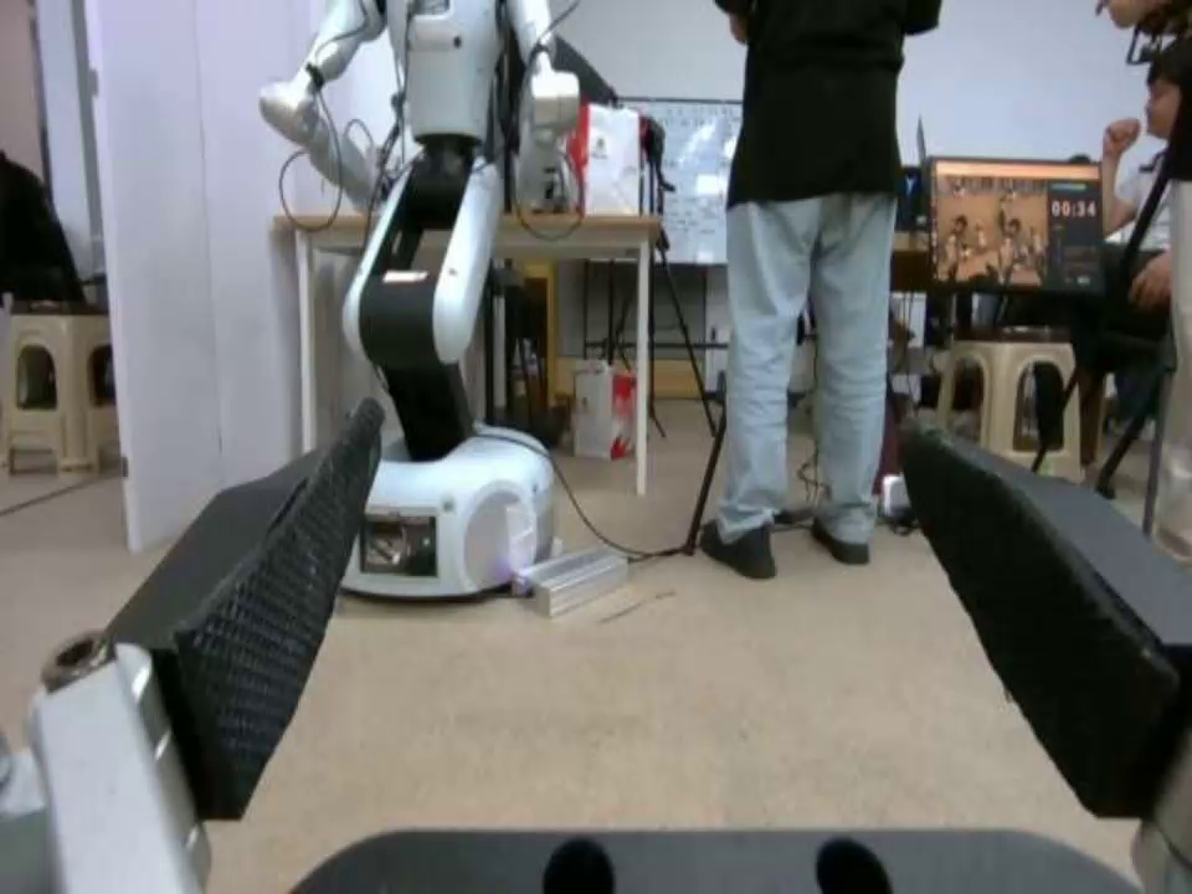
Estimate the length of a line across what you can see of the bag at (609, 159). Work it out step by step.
Physical span ≈ 22.5 cm
Edges: (573, 159), (641, 159)
Span in pixels = 641 − 573 = 68 px
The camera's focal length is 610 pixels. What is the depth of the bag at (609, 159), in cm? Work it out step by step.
Distance = focal length × physical span / span in pixels = 610 × 22.5 / 68 = 201.8 cm
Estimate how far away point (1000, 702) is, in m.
0.913
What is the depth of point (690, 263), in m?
3.911
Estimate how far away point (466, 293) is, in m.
1.156
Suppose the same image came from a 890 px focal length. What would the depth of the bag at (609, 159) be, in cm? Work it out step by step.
Distance = focal length × physical span / span in pixels = 890 × 22.5 / 68 = 294.5 cm
